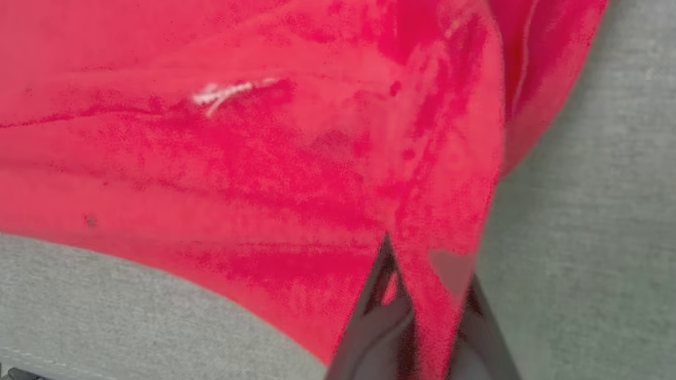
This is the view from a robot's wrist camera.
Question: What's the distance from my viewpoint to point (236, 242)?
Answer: 5.7 in.

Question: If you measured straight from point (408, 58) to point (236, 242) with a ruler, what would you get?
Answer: 2.8 in.

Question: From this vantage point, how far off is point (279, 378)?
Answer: 5.7 in.

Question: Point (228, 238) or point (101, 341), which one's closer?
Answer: Point (228, 238).

